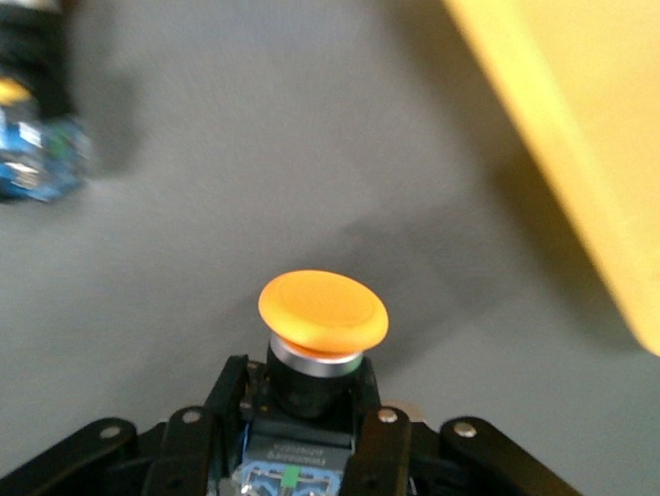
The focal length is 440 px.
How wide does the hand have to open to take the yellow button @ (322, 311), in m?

0.039 m

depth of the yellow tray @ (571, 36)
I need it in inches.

6.7 in

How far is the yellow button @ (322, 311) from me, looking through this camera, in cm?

13.0 cm

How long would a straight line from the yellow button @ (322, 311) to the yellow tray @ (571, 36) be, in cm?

14.5 cm

